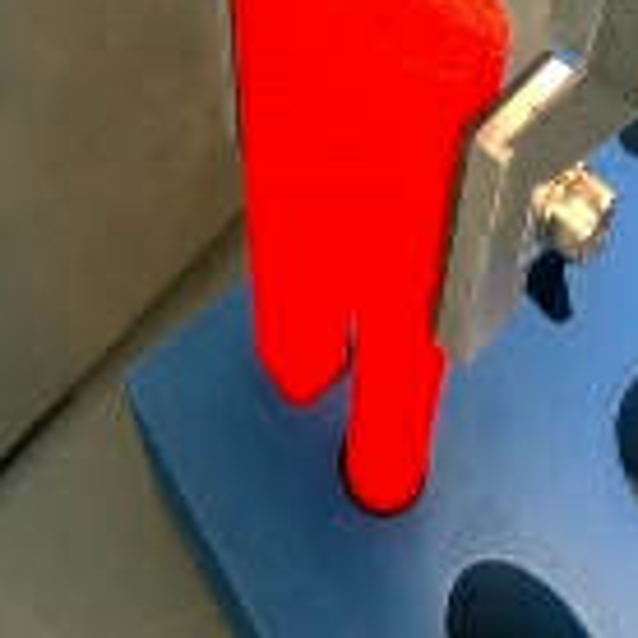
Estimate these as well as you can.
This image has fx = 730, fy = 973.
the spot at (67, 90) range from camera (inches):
9.5
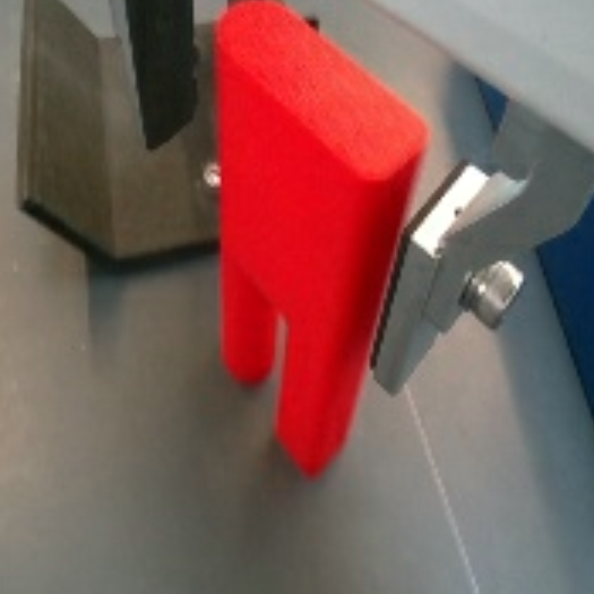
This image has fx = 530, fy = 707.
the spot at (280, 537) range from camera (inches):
6.6
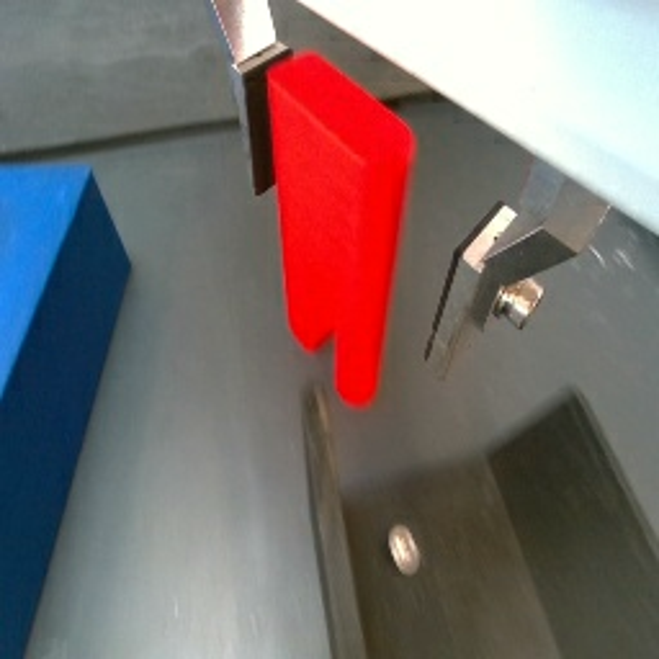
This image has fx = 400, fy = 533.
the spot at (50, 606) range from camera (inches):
5.9
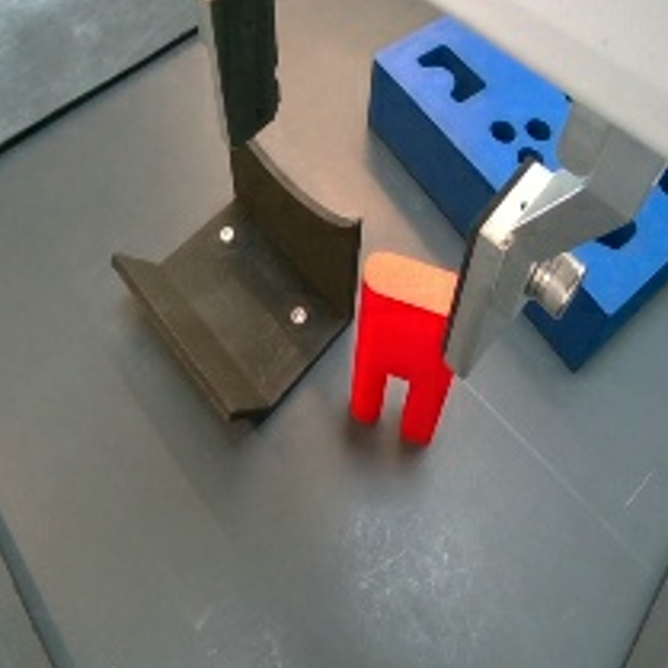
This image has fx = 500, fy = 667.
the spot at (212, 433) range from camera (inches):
12.1
